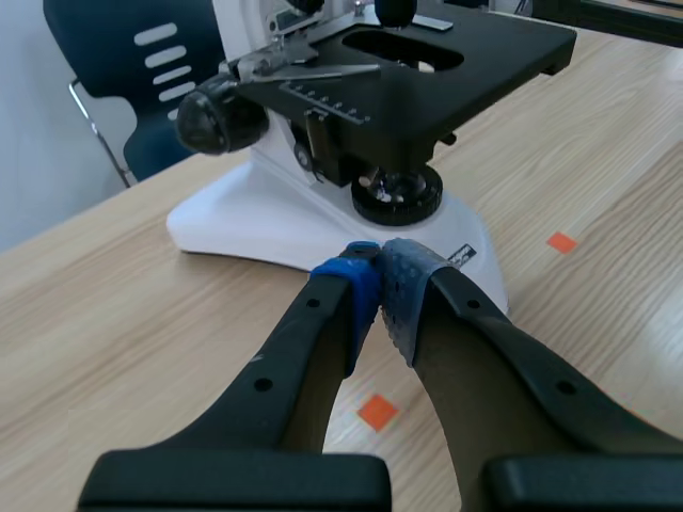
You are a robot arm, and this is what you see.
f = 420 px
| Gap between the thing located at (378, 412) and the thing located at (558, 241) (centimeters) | 20 cm |
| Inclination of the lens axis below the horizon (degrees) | 47° |
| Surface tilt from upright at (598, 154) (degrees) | 90° |
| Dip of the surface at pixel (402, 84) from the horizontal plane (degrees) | 0° |
